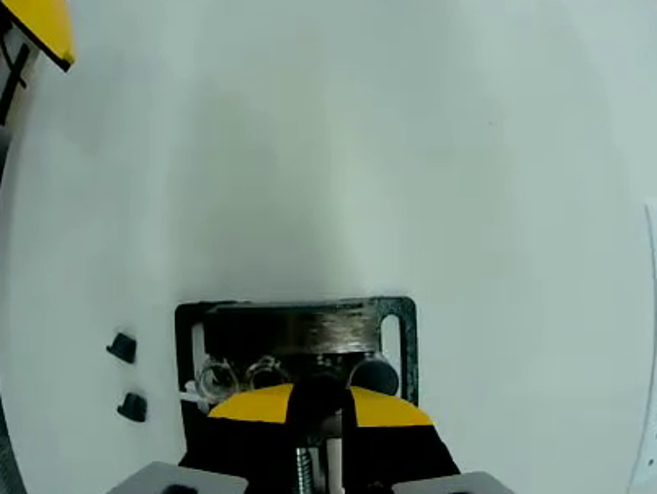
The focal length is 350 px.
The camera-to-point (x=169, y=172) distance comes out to 20.3 cm.
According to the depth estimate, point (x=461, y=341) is 20.1 cm from the camera.
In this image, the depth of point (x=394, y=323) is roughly 19.7 cm.
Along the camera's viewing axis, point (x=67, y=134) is 20.2 cm out.
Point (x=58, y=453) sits 17.0 cm from the camera.
